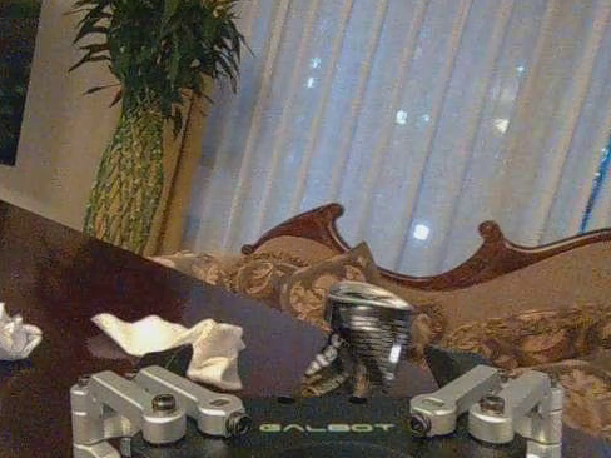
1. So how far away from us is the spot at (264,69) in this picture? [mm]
It's roughly 2771 mm from the lens.
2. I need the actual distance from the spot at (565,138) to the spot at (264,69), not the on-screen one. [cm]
Somewhere around 156.9 cm.
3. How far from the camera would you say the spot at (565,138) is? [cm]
The depth is 214.3 cm.
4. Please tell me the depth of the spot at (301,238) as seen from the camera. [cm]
Maybe 194.3 cm.
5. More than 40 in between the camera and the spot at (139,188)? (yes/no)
yes
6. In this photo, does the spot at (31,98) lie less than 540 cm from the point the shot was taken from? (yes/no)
yes
